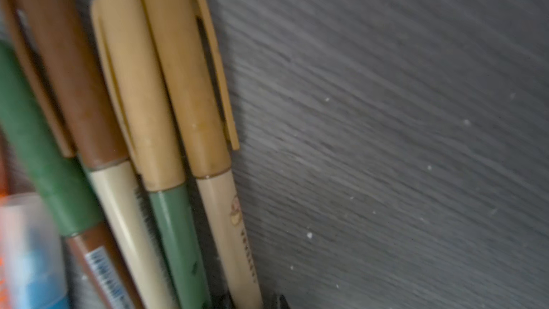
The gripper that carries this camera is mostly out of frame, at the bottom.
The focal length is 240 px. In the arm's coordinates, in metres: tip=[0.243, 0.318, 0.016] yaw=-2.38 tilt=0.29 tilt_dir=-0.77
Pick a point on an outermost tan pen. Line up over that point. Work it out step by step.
Outermost tan pen: pixel (238, 249)
Where the gripper would land: (252, 299)
Gap right in the picture ≈ -0.004 m
Gap up in the picture ≈ 0.026 m
Picture right, in the arm's axes = (cos(yaw), sin(yaw)) = (cos(-2.38), sin(-2.38)) = (-0.724, -0.690)
Picture up, in the arm's axes = (-sin(yaw), cos(yaw)) = (0.690, -0.724)
Move = gap right × picture right + gap up × picture up = -0.004 × (-0.724, -0.690) + 0.026 × (0.690, -0.724) = (0.021, -0.016) m
New position = tip + move = (0.243, 0.318) + (0.021, -0.016) = (0.264, 0.302) m
Length of the move = √(0.021² + (-0.016)²) = 0.026 m
Already lined up (within 0.02 m)? 0.026 ≥ 0.02, so no
